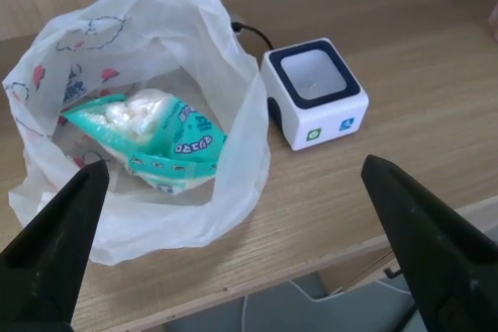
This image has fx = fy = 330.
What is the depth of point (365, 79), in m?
0.469
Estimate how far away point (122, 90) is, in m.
0.439
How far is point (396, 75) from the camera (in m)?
0.475
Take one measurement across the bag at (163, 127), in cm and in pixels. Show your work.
Real size ≈ 23.0 cm
Edge pixels: (20, 135), (267, 122)
Apparent size = sqrt((267 - 20)^2 + (135 - 122)^2) = 247 px
